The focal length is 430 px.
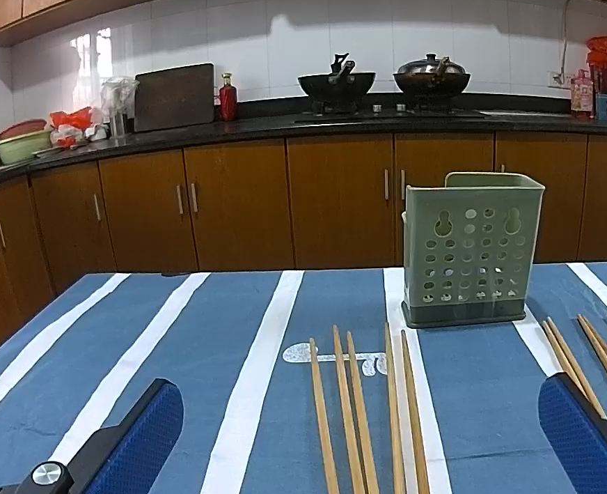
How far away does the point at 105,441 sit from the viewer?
8.4 cm

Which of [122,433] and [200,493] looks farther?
[200,493]

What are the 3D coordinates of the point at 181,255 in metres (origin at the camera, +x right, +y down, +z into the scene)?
(-0.483, 0.031, 1.651)

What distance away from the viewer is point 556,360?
1.079ft

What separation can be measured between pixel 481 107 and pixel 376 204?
885mm

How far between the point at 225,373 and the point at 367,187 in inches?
48.62

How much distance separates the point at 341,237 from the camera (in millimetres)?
1591

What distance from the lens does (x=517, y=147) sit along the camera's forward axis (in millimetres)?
1429

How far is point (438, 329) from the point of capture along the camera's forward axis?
40.9cm

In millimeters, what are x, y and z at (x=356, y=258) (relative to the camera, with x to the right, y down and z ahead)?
(198, 42, 1615)

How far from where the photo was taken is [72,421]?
11.98 inches

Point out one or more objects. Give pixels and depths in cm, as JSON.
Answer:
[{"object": "perforated green holder", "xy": [466, 251], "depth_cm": 38.4}]

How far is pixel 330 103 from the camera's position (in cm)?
166.4

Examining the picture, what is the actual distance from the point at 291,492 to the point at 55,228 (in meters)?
1.78

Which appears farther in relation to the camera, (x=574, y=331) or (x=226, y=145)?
(x=226, y=145)

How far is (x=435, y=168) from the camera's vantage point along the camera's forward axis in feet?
4.86

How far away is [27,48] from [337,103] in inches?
75.10

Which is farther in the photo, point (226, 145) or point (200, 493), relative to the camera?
point (226, 145)
